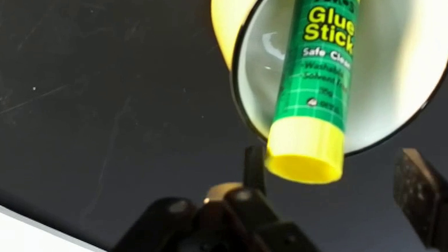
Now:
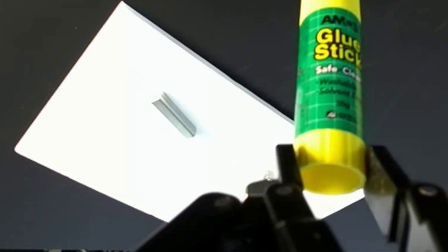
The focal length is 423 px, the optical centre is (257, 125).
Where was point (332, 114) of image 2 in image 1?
moved
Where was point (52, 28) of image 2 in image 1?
out of view
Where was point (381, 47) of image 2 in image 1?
[58, 68]
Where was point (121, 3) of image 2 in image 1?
out of view
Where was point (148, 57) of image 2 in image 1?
out of view
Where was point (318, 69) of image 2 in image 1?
moved
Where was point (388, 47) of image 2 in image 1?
[68, 68]
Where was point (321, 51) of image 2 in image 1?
moved
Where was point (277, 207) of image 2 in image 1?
on the gripper
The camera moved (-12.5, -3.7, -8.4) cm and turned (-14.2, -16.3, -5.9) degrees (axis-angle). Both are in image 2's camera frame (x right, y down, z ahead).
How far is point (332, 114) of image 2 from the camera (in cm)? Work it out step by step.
Match in image 1: it moved, so can't triangulate
Depth ~ 16.3 cm
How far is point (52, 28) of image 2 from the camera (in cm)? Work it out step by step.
Match in image 1: out of view, so can't triangulate
Depth ~ 30.8 cm
